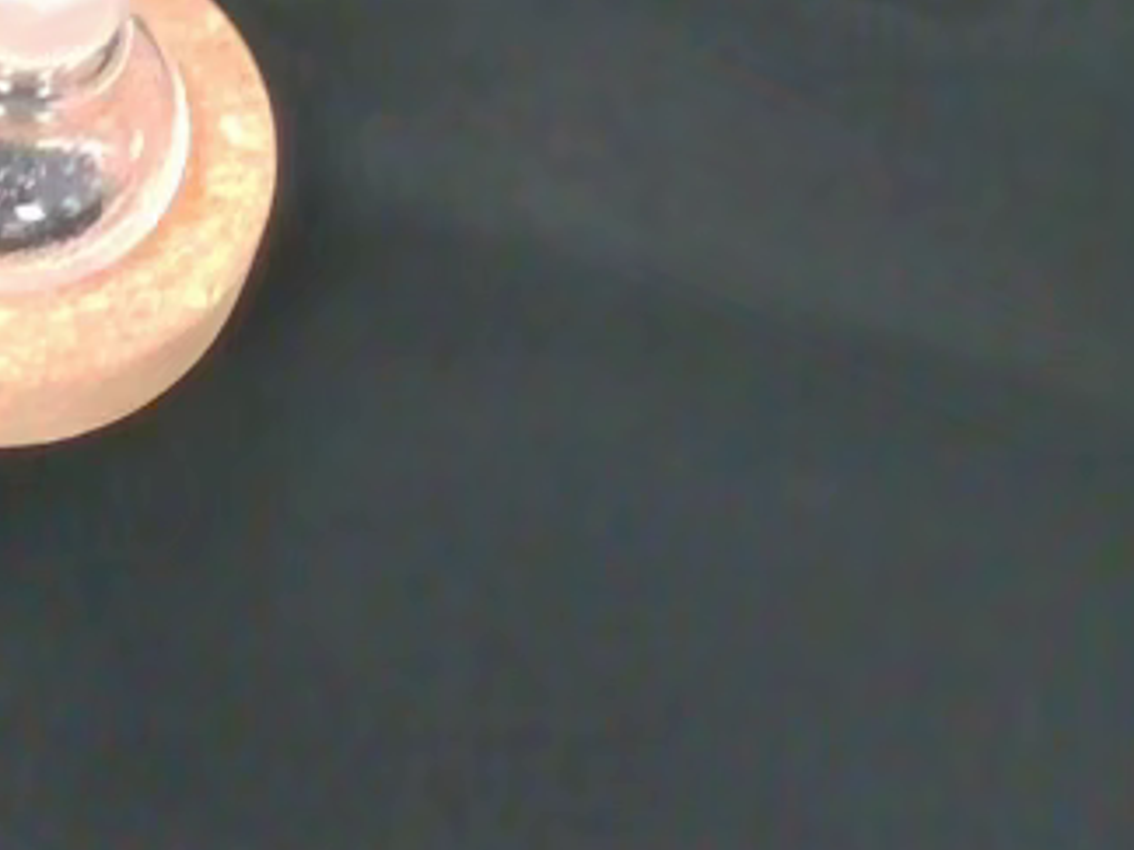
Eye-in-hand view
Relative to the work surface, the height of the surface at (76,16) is 83 mm.
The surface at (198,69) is 30 mm above the work surface.
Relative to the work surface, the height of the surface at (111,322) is 29 mm.
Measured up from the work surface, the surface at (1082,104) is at 0 mm.
